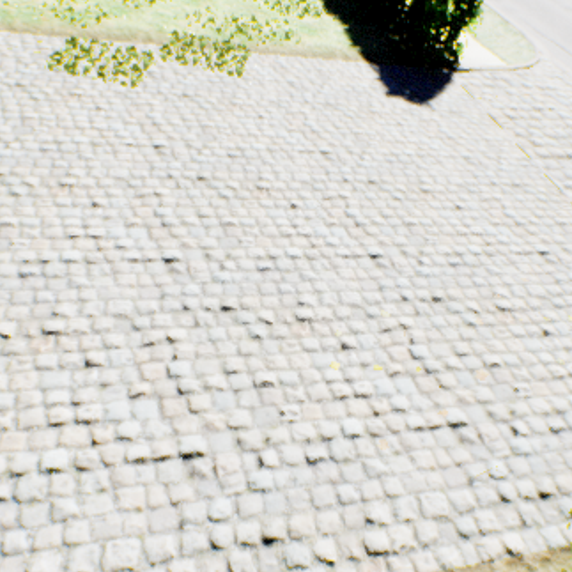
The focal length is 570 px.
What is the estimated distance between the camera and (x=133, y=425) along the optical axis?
484 cm

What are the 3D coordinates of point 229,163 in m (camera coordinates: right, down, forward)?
(-0.80, -1.73, 8.20)

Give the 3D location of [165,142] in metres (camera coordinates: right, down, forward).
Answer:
(-1.73, -2.06, 8.36)

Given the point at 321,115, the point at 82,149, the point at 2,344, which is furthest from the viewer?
the point at 321,115

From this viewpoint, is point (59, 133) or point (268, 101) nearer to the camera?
point (59, 133)

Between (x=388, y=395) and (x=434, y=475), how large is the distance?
0.89m

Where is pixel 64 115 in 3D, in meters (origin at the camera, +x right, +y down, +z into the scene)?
(-3.22, -2.46, 8.49)

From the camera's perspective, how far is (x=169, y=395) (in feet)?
16.8

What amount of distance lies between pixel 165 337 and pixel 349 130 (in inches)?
217

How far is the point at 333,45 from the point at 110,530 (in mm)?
11125

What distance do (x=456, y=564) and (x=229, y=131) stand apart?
682 centimetres

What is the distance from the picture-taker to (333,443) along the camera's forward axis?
4.98 metres

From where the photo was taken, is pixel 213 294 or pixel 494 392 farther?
pixel 213 294

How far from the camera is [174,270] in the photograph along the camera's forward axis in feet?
20.9

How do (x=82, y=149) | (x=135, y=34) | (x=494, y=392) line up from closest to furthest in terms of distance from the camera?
1. (x=494, y=392)
2. (x=82, y=149)
3. (x=135, y=34)

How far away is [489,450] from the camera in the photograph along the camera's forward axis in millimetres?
5159

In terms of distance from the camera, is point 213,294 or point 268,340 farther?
point 213,294

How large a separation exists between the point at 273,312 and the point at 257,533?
242cm

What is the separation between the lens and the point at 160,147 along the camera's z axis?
27.0 feet

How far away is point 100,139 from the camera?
322 inches

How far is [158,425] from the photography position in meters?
4.88

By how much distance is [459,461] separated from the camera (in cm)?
503

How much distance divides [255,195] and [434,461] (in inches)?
168
